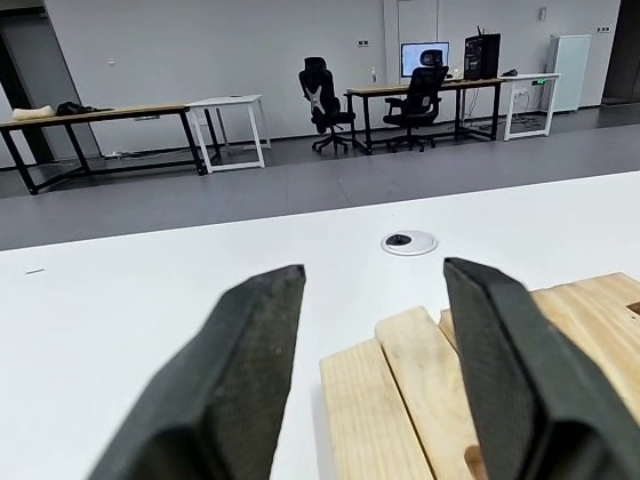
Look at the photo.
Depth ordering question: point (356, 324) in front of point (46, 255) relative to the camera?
Yes
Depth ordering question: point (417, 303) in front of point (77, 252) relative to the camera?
Yes
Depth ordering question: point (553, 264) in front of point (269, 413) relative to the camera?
No
